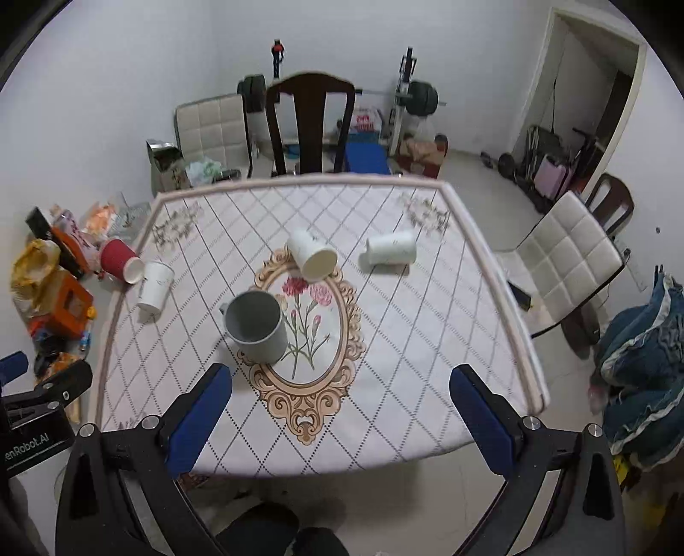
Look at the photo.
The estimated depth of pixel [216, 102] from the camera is 39 inches.
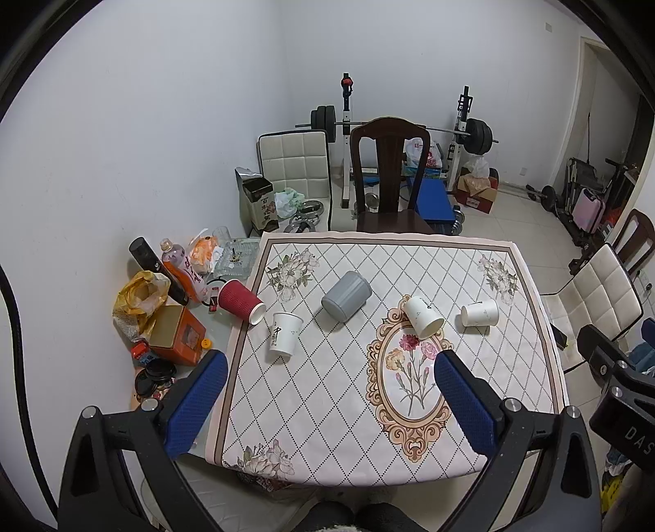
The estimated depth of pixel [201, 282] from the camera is 26 inches.
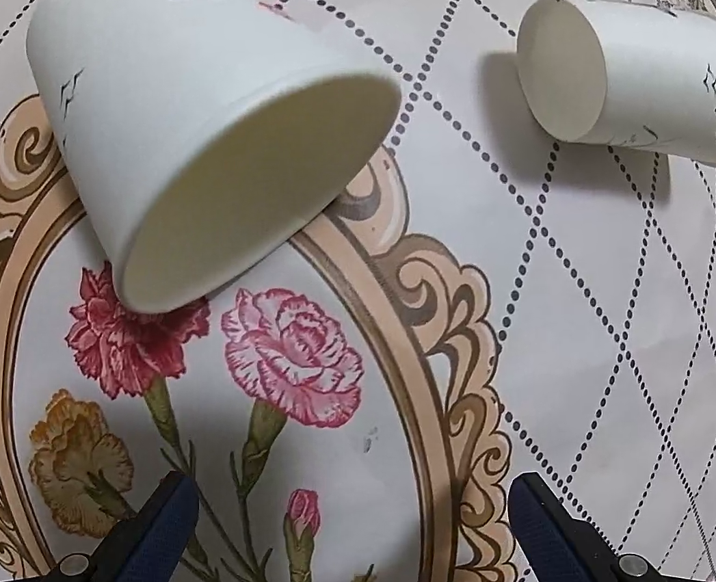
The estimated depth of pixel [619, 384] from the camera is 6 inches.
